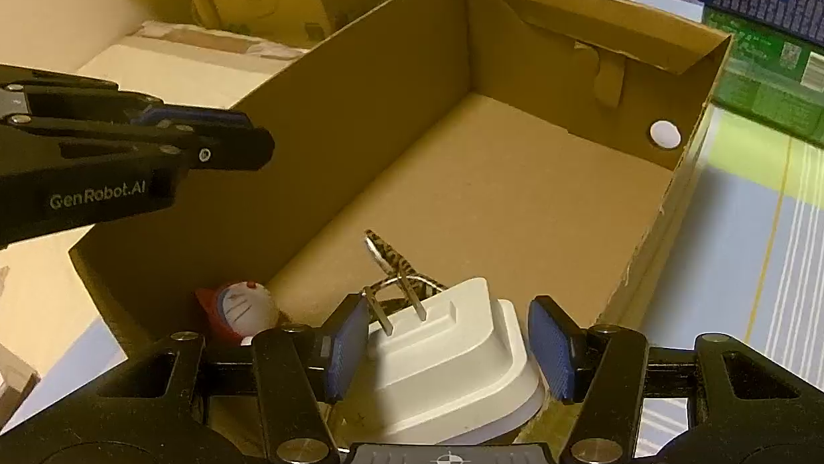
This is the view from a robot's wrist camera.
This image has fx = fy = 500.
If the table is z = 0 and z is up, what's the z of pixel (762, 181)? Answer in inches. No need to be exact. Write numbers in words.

Zero inches.

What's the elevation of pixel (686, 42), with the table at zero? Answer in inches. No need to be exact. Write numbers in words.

Five inches.

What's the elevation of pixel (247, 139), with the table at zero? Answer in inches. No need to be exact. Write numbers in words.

Six inches.

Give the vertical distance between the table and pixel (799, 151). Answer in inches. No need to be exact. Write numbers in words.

Zero inches.

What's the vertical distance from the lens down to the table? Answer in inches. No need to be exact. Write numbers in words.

Eleven inches.

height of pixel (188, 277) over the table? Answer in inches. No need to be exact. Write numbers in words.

Two inches.

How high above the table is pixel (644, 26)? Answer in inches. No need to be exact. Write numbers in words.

Five inches.

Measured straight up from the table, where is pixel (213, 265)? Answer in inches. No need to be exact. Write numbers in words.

Two inches.

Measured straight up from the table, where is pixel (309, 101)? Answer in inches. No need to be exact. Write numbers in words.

Four inches.

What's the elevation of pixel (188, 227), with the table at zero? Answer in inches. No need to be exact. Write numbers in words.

Three inches.

